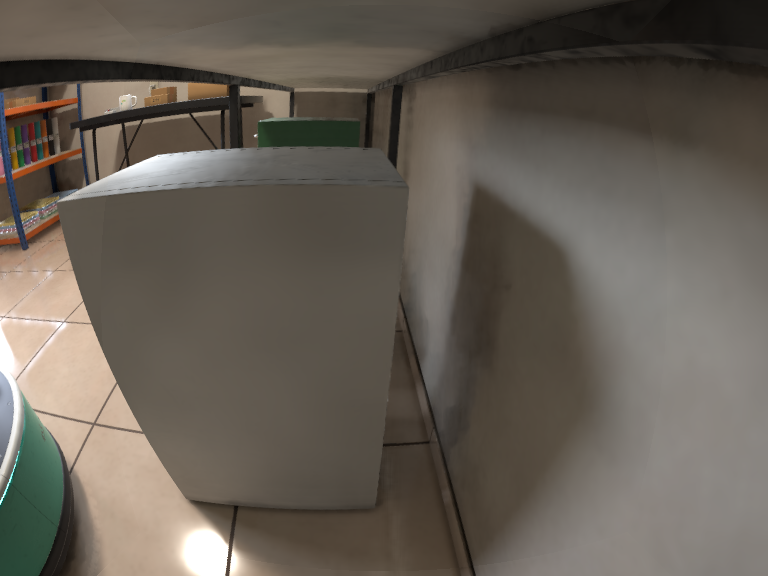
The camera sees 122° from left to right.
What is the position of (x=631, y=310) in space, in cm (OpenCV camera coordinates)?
(18.7, 1.7, 22.8)

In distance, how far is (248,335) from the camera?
1.291ft

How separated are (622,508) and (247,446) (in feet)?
1.646

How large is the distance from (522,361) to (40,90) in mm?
3705

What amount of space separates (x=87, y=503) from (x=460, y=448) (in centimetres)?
81.6

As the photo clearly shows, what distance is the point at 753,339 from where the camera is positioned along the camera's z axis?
121mm

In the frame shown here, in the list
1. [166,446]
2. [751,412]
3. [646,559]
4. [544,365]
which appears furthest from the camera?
[166,446]

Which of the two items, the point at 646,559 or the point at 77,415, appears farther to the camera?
the point at 77,415

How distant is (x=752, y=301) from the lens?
12.3cm

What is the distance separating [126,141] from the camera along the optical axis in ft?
6.603

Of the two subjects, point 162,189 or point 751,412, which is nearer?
point 751,412

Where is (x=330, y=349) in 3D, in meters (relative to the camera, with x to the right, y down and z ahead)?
(-0.063, 0.072, 0.415)

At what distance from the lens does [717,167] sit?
0.141 metres

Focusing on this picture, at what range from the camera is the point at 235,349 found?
1.318 ft

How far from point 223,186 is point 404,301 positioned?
917 mm

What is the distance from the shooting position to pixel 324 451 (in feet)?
1.690

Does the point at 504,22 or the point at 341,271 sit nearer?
the point at 504,22

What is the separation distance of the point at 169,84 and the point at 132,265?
260.9 cm

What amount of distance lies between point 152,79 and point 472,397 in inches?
30.95

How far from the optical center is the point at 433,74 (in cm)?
56.9

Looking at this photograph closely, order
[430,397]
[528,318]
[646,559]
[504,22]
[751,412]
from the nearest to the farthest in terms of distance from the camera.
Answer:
[751,412] < [646,559] < [504,22] < [528,318] < [430,397]

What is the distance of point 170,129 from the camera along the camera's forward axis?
2.212 m

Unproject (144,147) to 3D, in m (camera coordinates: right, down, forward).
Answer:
(-1.871, -1.098, 2.238)
